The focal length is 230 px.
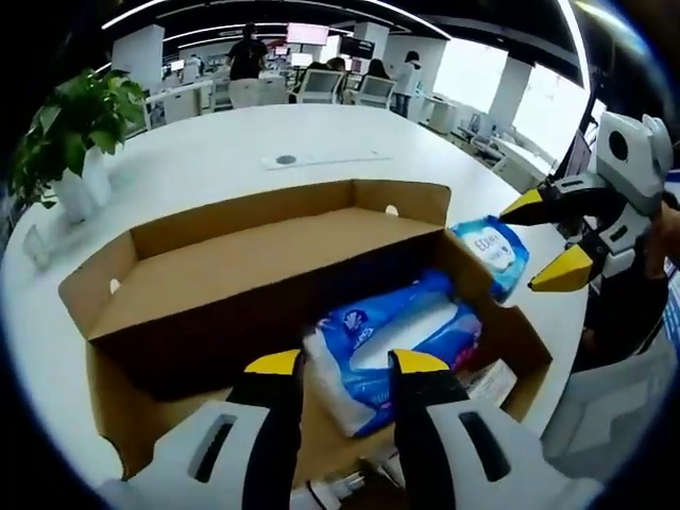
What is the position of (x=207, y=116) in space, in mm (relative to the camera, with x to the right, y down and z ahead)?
(-532, -517, 612)

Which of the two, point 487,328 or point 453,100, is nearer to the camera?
point 487,328

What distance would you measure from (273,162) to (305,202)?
0.613 ft

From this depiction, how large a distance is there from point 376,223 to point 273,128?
506mm

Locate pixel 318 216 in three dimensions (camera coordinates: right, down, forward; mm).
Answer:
(-36, -44, 269)

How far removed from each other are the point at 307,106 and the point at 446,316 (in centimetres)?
92.3

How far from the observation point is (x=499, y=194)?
504 millimetres

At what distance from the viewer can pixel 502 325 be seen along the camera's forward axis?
143mm

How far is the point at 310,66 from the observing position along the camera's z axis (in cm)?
178.5

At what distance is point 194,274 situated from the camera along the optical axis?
0.136 meters

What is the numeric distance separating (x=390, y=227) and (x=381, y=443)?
184 mm

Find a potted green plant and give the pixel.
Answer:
(70, 129)

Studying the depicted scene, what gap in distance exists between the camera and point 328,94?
2.116 m

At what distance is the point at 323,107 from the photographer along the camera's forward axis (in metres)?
0.779

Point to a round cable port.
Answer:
(284,160)

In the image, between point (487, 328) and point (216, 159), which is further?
point (216, 159)

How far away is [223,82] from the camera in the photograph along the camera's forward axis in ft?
5.828

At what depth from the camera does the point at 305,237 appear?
191 mm

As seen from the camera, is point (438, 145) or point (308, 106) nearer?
point (438, 145)

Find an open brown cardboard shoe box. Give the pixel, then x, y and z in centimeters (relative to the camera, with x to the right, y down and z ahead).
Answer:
(158, 288), at (-13.5, 2.6, 11.7)
